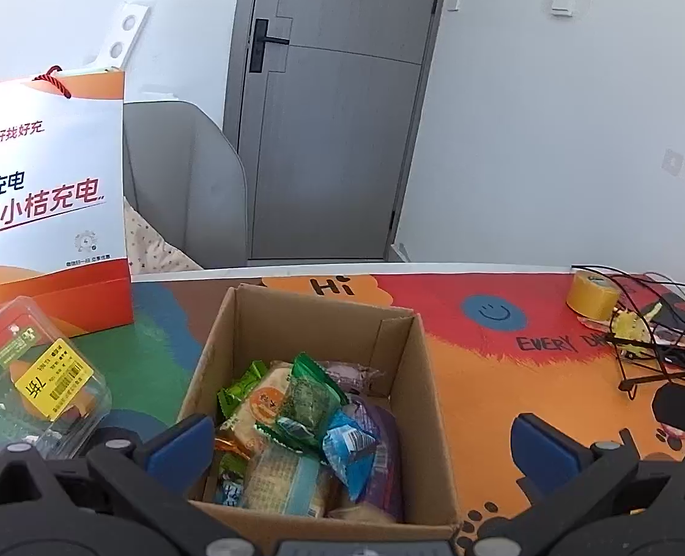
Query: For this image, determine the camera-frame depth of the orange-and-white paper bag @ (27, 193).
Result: 33.9 cm.
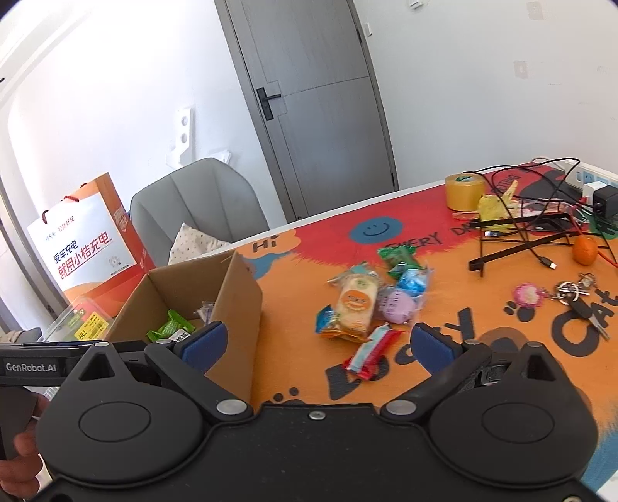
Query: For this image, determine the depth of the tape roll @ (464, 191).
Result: 45.5 cm.
